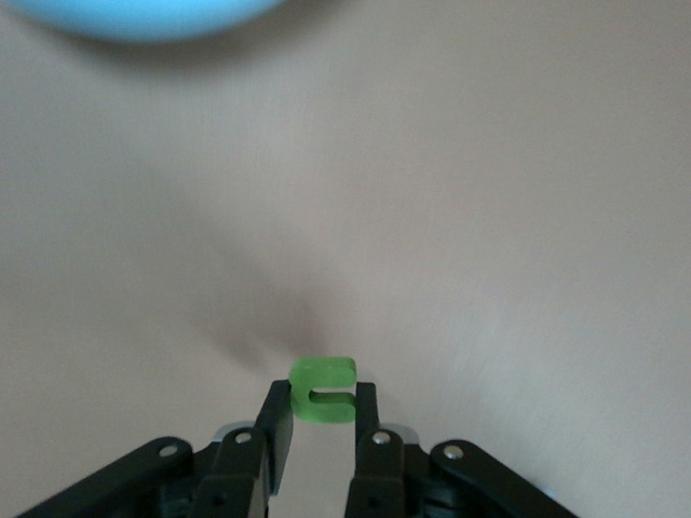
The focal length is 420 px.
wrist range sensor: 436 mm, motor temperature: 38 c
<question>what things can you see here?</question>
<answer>a black gripper, a small green curvy piece, a rounded blue object and a pale surface.</answer>
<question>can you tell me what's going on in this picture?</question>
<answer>a black two-fingered gripper is holding a small green piece above a plain pale surface, with part of something blue at the top edge.</answer>
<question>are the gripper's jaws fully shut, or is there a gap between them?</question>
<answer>partly open, with a gap</answer>
<question>Estimate depth: the spot at (499, 149).</question>
<answer>roughly 7.4 inches</answer>
<question>How far back from the lens is the small green foam letter at pixel (301, 387)?</question>
<answer>roughly 5.8 inches</answer>
<question>How far is the spot at (256, 219) from where the picture was taken?</question>
<answer>roughly 7.3 inches</answer>
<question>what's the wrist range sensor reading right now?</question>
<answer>436 mm</answer>
<question>How do the spot at (46, 36) and the spot at (618, 381) compare, which is closer to the camera?</question>
<answer>the spot at (46, 36)</answer>
